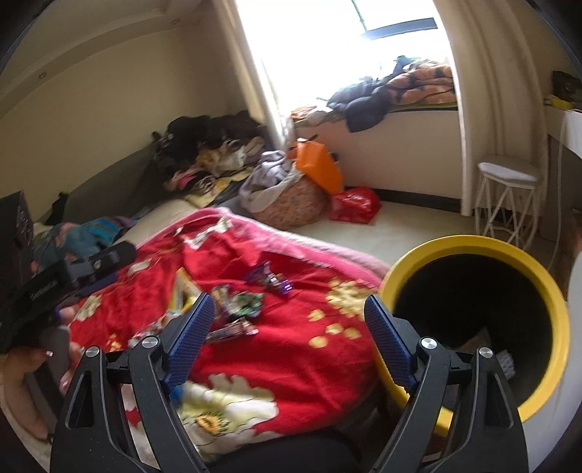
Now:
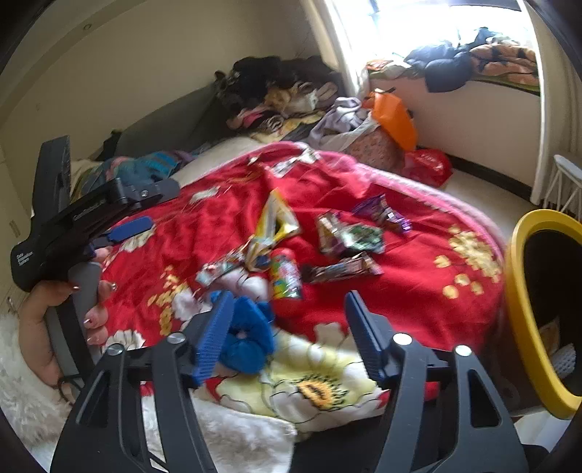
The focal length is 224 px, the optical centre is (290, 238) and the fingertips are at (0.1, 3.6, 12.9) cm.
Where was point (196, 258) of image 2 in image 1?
[130, 327]
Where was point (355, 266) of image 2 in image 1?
[235, 329]
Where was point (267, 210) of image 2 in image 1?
[176, 286]
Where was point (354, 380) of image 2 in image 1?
[233, 414]
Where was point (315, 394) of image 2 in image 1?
[206, 424]
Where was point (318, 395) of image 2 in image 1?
[208, 425]
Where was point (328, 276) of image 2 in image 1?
[215, 339]
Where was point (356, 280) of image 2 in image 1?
[237, 340]
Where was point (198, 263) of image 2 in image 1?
[132, 331]
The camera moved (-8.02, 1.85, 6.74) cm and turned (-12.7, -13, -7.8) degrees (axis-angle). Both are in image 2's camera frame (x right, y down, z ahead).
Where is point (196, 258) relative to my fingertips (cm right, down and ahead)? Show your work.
In image 1: (130, 327)
Lens distortion: too large to triangulate
Depth ≈ 31.4 cm
Right of the camera ≈ -14.1 cm
Down from the camera ≈ 3.0 cm
From the fingertips = (right, down, depth) - fingertips = (-14.1, 3.0, 31.4) - (0.1, 3.6, 12.9) = (-14.2, -0.6, 18.5) cm
Between the fingers? no
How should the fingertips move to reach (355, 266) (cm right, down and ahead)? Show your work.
In image 1: (235, 329)
Lens distortion: too large to triangulate
Depth ≈ 20.7 cm
Right of the camera ≈ 6.2 cm
Down from the camera ≈ 2.7 cm
From the fingertips = (right, down, depth) - fingertips = (6.2, 2.7, 20.7) - (0.1, 3.6, 12.9) = (6.1, -0.9, 7.8) cm
Between the fingers? no
